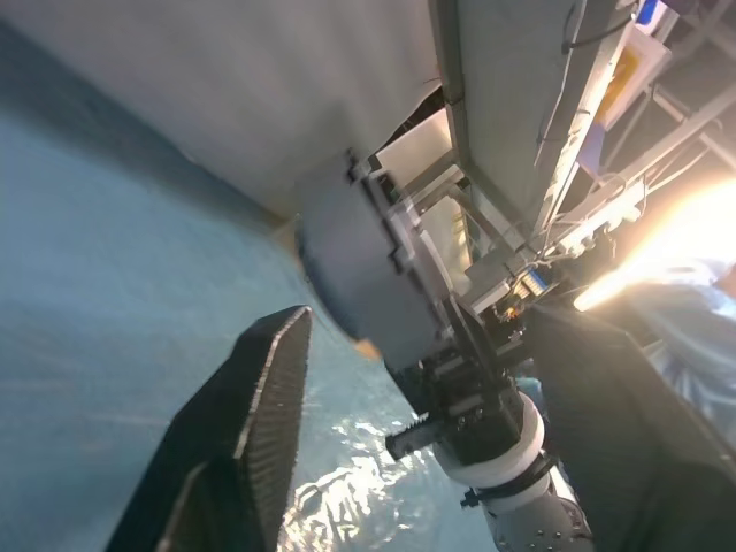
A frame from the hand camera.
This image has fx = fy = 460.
Does the gap between the lens and the point at (565, 460) exceed 0.051 meters? Return a boolean. True
Does the gap between the lens and the point at (275, 40) exceed 0.3 meters? Return a boolean. True
Does the gap between the lens and the point at (453, 54) exceed 0.3 meters? Return a boolean. True
Does the gap between the lens and the point at (363, 403) exceed 1 meter? Return a boolean. False
Does the gap between the lens and the point at (18, 443) exceed 0.087 meters? Return a boolean. True
